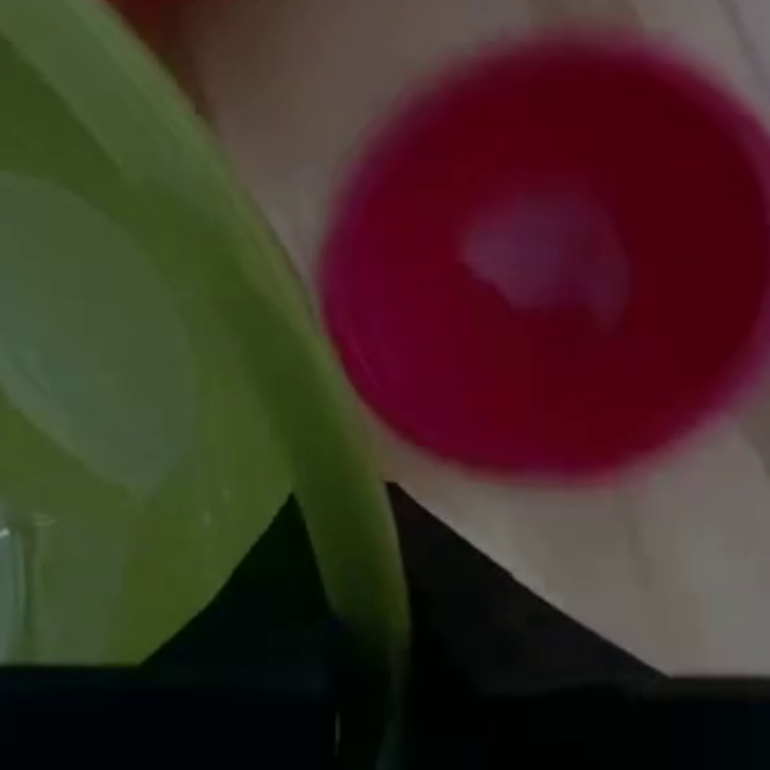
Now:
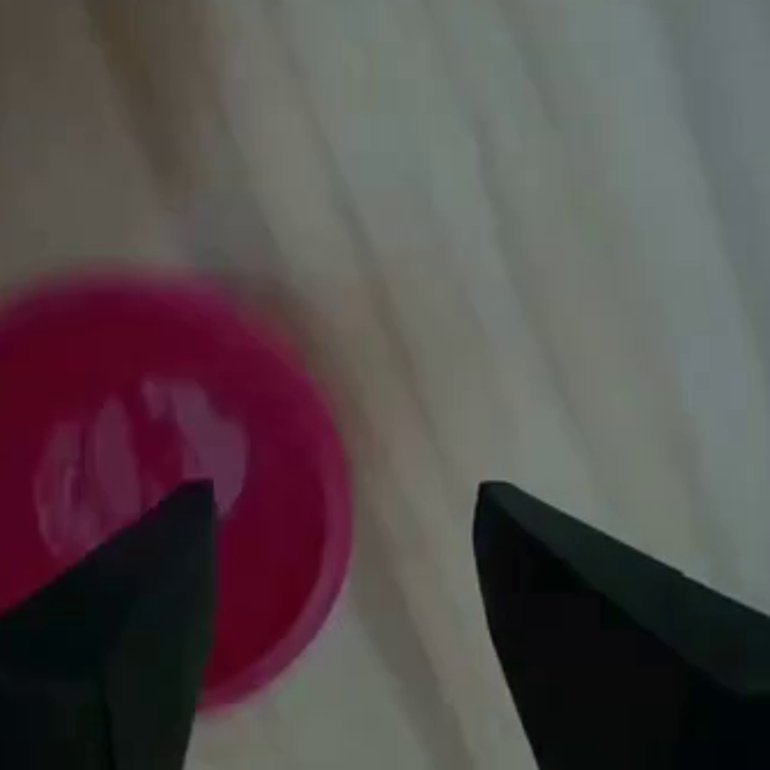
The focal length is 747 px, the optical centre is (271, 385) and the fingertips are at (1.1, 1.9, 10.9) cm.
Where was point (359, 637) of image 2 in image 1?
[755, 465]
